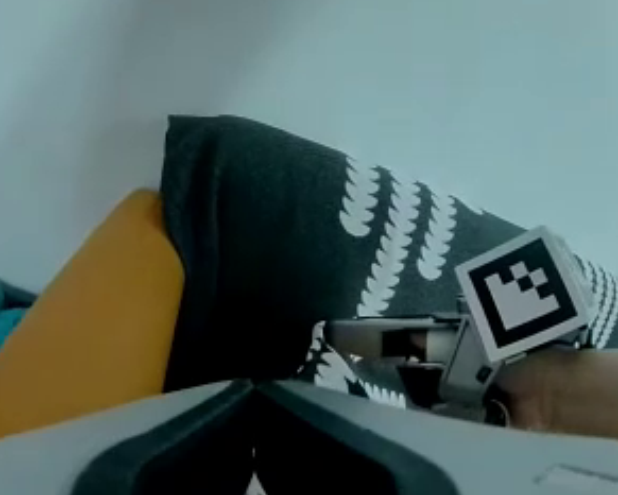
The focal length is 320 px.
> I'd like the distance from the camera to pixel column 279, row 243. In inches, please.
14.0 inches
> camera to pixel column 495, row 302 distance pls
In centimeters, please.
18.8 centimeters
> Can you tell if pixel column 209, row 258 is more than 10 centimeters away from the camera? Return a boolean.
True
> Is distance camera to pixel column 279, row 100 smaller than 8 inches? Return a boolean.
False
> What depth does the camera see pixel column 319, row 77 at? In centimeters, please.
35.7 centimeters
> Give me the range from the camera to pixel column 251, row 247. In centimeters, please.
34.6 centimeters
